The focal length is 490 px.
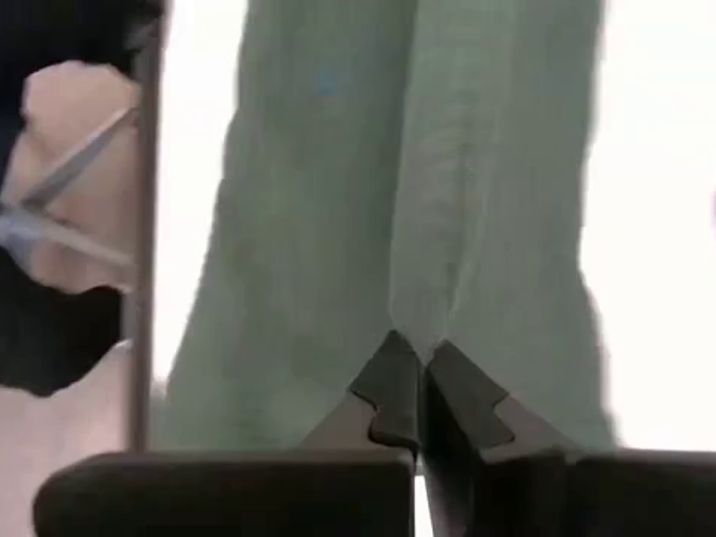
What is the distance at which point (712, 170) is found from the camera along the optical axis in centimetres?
20.8

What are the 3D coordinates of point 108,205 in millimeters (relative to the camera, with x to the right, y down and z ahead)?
(-577, -146, 1112)

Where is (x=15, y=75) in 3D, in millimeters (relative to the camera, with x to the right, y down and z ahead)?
(-468, -264, 657)

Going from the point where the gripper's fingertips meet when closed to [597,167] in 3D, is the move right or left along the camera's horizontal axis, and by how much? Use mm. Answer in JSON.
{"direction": "right", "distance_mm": 96}

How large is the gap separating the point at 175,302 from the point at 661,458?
245mm

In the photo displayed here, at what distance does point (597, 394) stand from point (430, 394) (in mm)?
159

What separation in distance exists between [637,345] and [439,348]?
0.516ft

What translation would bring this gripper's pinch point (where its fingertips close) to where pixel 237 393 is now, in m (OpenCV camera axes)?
(-0.069, 0.041, 0.122)

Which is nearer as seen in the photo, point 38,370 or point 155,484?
point 155,484

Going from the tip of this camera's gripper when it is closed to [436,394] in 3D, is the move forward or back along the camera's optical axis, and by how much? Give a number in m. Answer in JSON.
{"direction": "back", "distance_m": 0.031}

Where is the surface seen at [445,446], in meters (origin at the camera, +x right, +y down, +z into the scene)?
(0.013, 0.027, 0.073)

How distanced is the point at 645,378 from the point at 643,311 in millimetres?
29

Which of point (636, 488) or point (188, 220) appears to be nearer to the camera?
point (636, 488)

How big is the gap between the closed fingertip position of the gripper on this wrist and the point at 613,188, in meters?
0.156

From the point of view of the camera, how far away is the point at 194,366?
240 millimetres

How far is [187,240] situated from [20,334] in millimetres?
529

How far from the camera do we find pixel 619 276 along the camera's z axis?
0.211 metres

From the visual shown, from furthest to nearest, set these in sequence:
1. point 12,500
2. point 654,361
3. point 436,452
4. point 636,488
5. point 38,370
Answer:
point 12,500, point 38,370, point 654,361, point 436,452, point 636,488

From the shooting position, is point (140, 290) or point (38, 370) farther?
point (38, 370)

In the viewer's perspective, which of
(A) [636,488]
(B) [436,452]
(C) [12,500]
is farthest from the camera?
(C) [12,500]

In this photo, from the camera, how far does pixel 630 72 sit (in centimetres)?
21.5

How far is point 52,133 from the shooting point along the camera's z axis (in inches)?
44.41

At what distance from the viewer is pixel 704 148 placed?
0.685 feet

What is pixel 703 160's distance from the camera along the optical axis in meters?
0.209

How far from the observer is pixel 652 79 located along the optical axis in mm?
214

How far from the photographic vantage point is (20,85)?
674mm

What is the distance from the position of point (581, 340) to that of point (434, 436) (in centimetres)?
15.4
